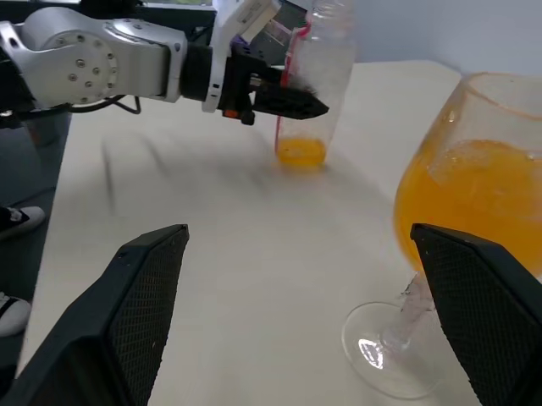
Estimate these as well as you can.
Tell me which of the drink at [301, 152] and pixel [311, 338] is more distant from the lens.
the drink at [301, 152]
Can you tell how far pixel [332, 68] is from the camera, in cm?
30.5 cm
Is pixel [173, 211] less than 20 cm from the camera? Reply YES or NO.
NO
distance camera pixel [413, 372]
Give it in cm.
21.2 cm
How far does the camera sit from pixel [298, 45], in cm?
29.5 cm
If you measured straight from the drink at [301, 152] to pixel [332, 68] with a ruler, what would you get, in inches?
4.1 in
